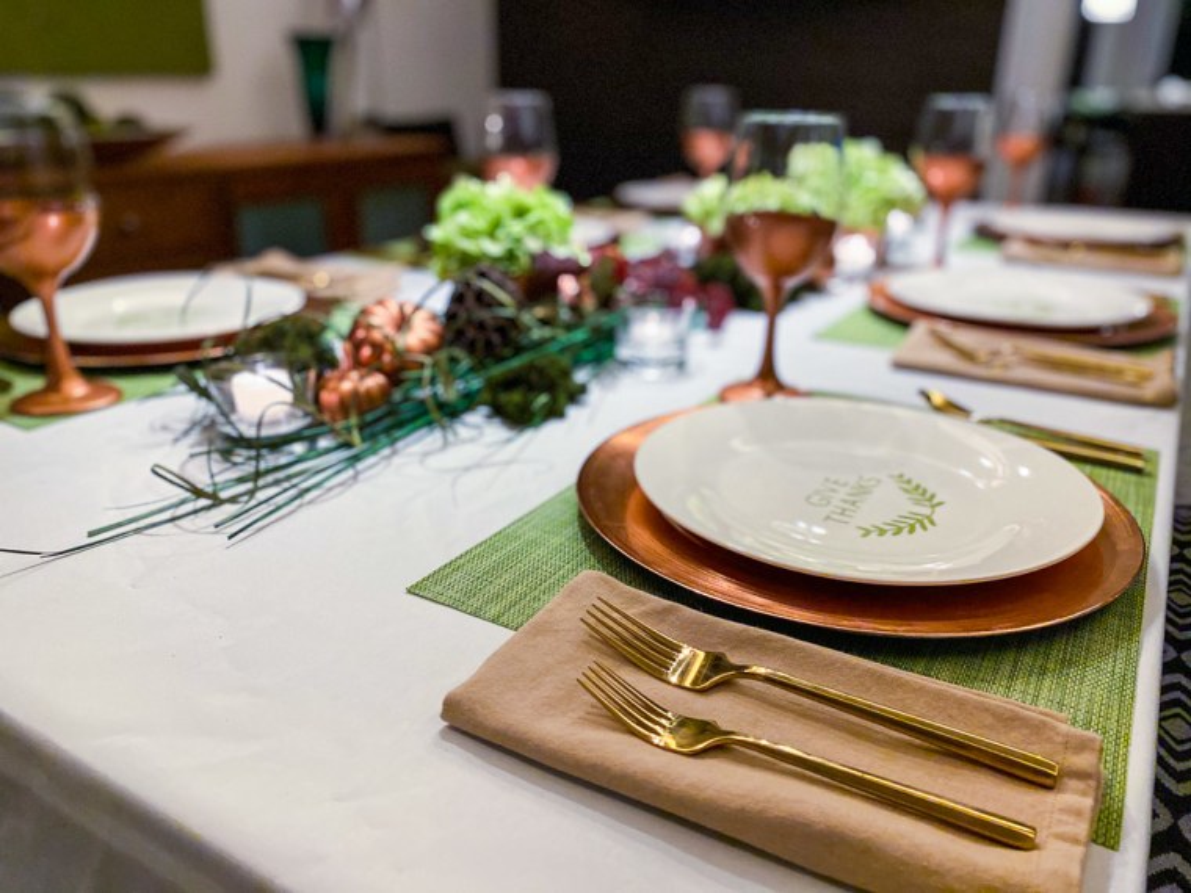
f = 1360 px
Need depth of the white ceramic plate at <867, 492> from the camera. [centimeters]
about 79.7 cm
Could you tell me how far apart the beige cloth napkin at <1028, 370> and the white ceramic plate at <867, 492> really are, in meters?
about 0.347 m
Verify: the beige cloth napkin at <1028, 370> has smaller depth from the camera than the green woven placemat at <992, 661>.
no
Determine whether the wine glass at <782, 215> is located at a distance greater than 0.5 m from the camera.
yes
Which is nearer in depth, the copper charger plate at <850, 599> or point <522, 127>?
the copper charger plate at <850, 599>
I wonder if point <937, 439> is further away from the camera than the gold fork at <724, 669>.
yes
